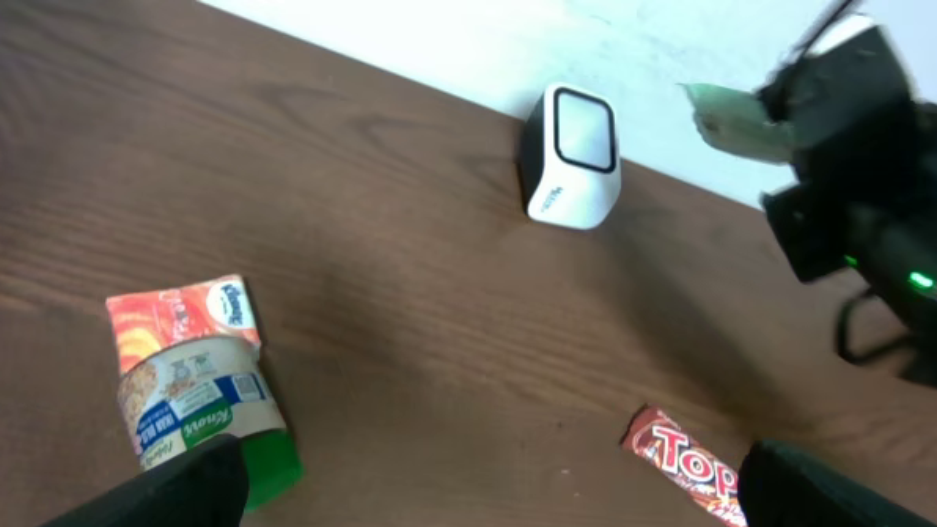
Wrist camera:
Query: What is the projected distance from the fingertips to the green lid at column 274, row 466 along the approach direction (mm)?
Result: About 119 millimeters, forward only.
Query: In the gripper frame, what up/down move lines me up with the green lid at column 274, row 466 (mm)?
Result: It's 124 millimeters down.
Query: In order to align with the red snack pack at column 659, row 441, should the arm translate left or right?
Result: Right for the red snack pack at column 659, row 441.
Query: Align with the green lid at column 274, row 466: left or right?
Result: My answer: left.
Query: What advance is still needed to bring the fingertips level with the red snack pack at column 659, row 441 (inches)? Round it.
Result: 10 inches or so.
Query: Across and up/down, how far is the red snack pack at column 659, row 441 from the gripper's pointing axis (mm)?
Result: You'd move 138 millimeters right and 225 millimeters down.
